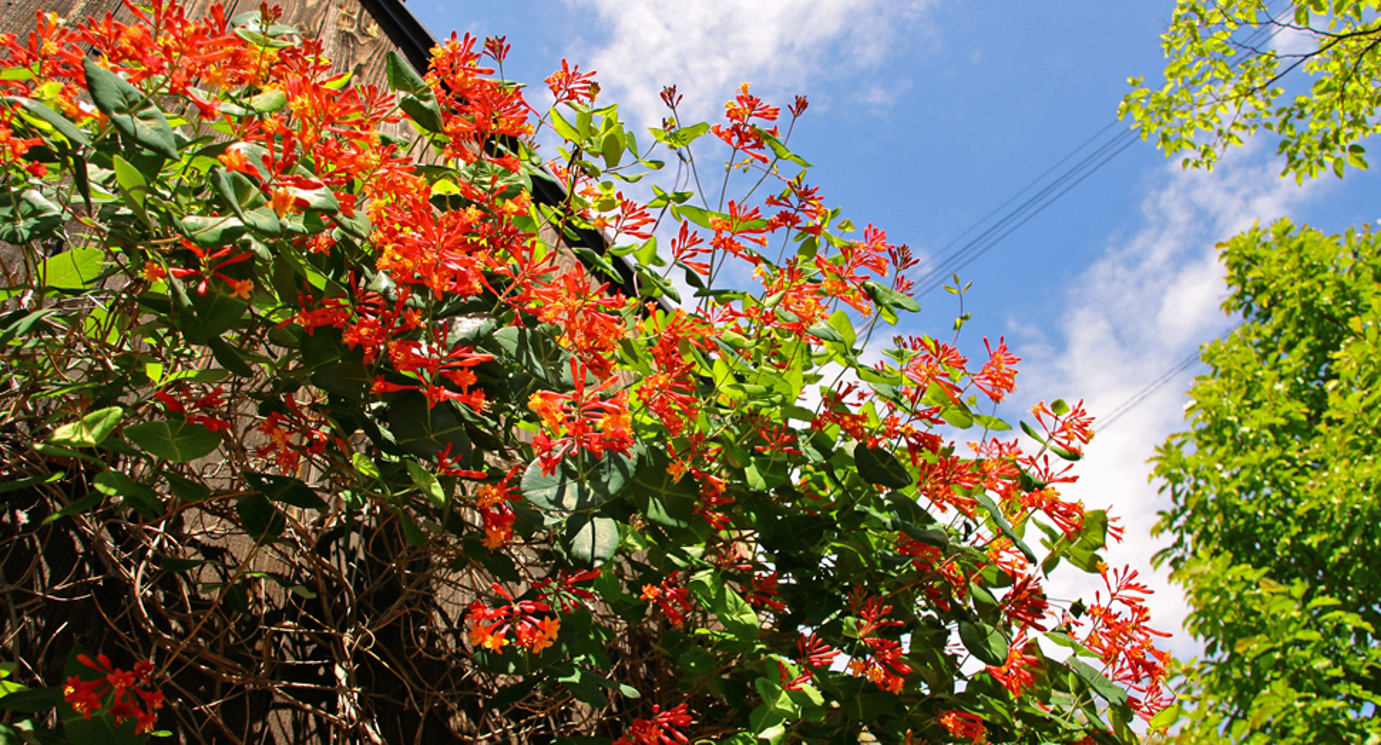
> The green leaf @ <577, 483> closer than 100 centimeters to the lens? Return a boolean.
True
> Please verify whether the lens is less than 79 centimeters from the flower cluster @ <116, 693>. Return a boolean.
True
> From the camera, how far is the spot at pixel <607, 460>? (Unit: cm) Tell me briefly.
Approximately 64.8 centimeters.
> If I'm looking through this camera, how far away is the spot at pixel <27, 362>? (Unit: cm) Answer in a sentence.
That's 68.0 centimeters.
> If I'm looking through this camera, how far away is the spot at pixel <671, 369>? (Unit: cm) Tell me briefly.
Roughly 77.5 centimeters.
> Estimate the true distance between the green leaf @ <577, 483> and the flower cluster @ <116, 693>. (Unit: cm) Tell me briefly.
33.4 centimeters or so.
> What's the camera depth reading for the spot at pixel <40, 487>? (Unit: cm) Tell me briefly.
Estimated at 74.5 centimeters.
